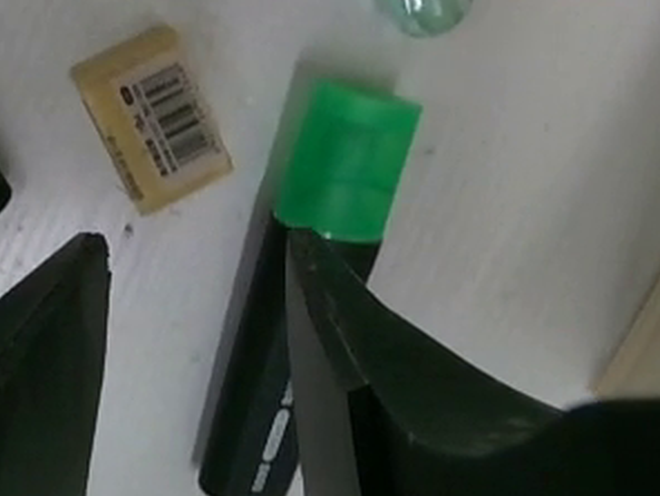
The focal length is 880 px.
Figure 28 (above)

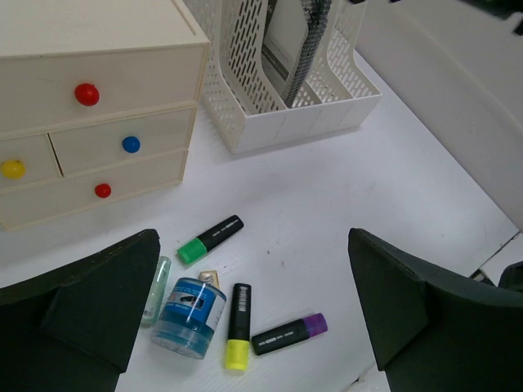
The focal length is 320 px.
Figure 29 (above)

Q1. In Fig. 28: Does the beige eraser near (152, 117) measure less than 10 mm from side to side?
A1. No.

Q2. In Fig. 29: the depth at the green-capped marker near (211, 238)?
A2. 443 mm.

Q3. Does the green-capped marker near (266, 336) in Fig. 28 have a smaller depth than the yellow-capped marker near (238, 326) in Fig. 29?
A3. Yes.

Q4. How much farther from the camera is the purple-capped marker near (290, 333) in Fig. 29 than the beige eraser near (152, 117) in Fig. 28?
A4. 235 mm.

